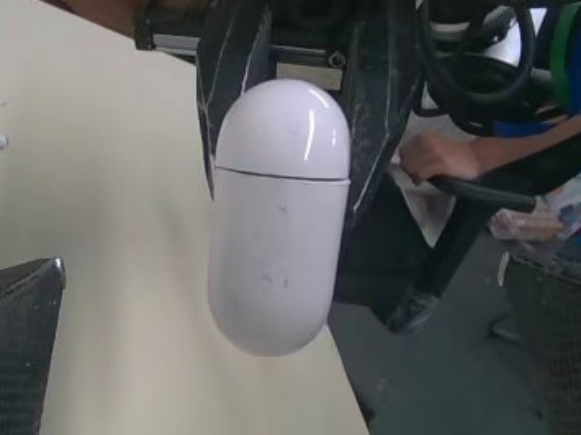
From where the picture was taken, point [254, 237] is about 0.10m away.
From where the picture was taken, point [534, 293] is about 0.10m away.
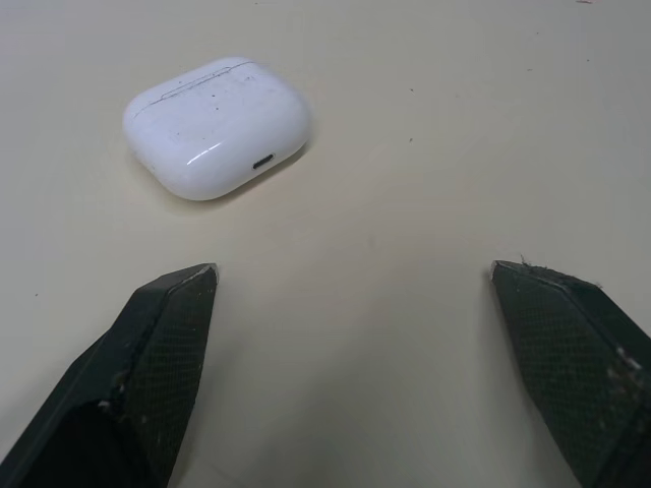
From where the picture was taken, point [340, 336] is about 0.10m away.
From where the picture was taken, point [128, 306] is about 0.07m away.
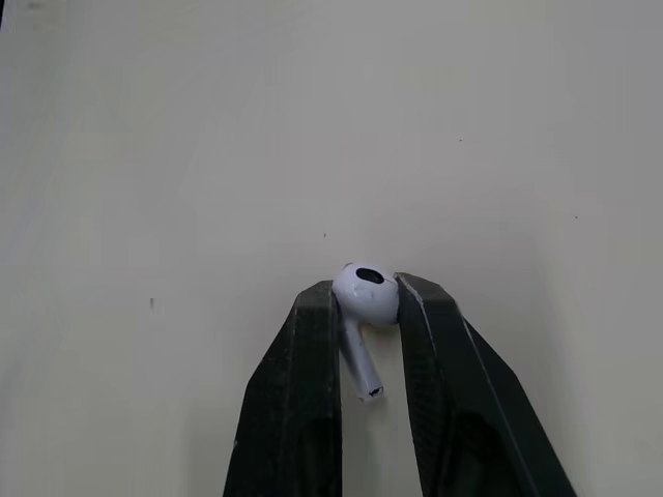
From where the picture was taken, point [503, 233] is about 0.11m away.
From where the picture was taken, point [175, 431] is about 0.10m away.
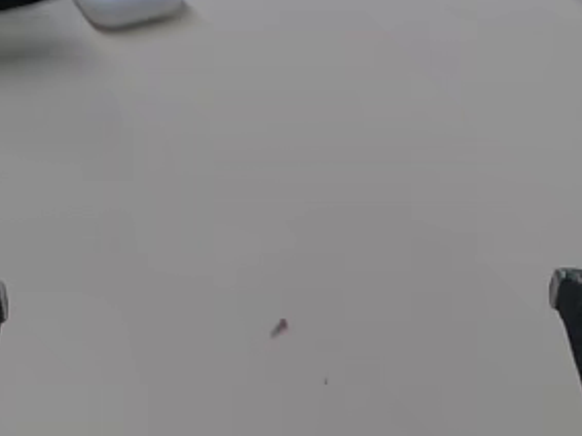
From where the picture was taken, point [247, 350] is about 0.20m away.
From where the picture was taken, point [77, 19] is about 0.33m away.
